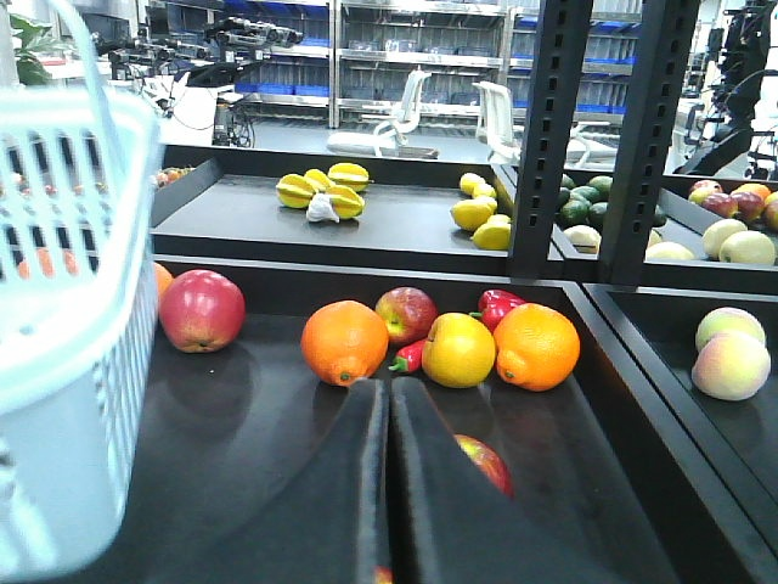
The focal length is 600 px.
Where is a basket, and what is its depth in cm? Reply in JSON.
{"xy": [77, 325], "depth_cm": 23.0}
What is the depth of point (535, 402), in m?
0.661
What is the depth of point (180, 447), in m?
0.562
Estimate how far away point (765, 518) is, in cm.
42.1
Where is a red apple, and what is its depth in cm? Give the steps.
Location: (203, 304)
Endpoints: (202, 269), (202, 352)
Apparent span = 352 - 269 = 83 px
True span ~ 9.7 cm
Depth = focal length * true span / apparent span = 600 * 9.7 / 83 = 70.1 cm
